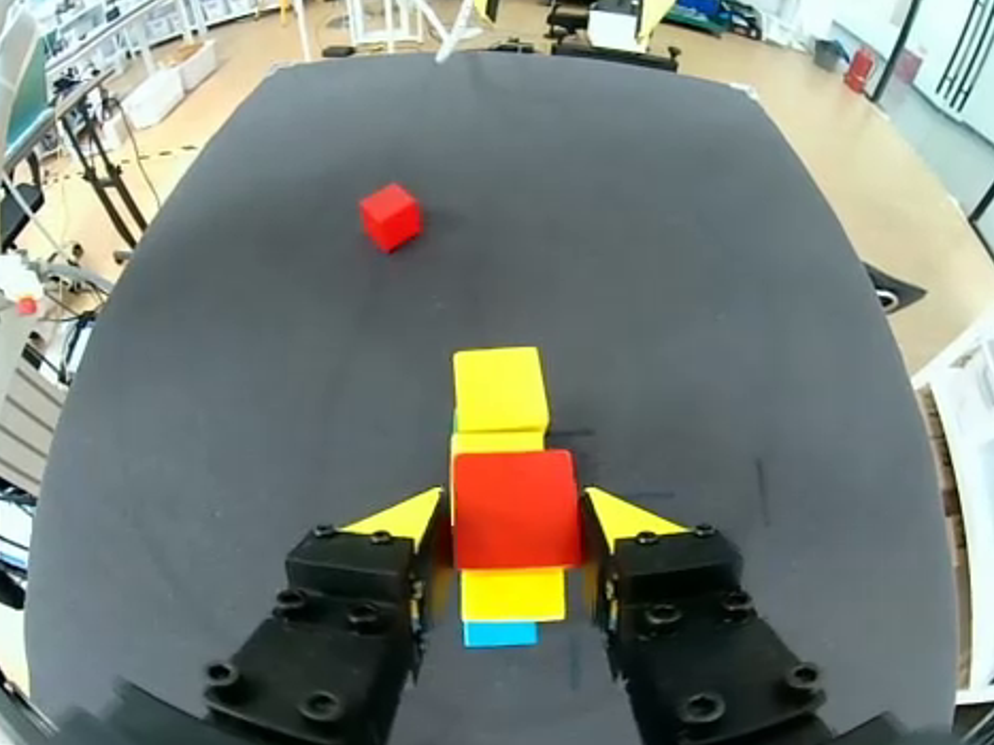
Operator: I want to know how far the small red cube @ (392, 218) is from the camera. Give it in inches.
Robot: approximately 11.1in
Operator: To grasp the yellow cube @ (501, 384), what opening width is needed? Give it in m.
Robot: approximately 0.029m
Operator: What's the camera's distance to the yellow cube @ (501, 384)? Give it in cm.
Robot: approximately 15.2cm
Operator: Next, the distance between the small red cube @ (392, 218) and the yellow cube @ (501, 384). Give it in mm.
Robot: approximately 180mm
